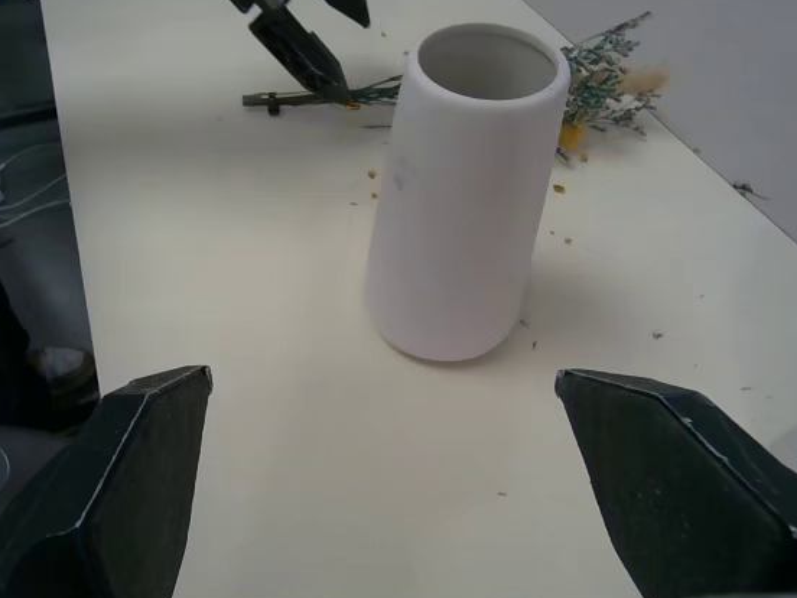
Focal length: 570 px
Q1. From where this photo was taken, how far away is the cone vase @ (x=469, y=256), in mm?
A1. 233 millimetres.

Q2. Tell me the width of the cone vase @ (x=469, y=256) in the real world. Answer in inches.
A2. 3 inches.

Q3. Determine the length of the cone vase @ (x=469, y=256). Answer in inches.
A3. 6 inches.

